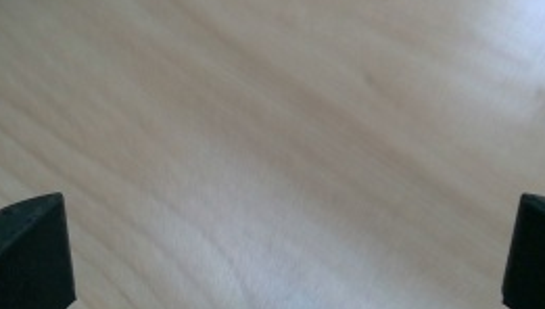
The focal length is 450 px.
Would you say pixel [218, 132] lies more than 0.1 meters from where the camera is? Format: JSON
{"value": true}
Pixel [502, 55]: more than 0.38 meters from the lens or not? Format: JSON
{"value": false}
Pixel [339, 63] to pixel [218, 132], how far? In metres, please. Format: JSON
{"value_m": 0.064}
How far apart are pixel [362, 1] and pixel [249, 80] in real space, point to point? In metres, please. Format: JSON
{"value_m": 0.074}
Is pixel [339, 63] or is pixel [115, 130] the farther one from the camera? Format: JSON
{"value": "pixel [339, 63]"}
Which is farther out, pixel [249, 80] or pixel [362, 1]? Format: JSON
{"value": "pixel [362, 1]"}
i need the depth for pixel [111, 280]
In metres, please. Format: JSON
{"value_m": 0.147}
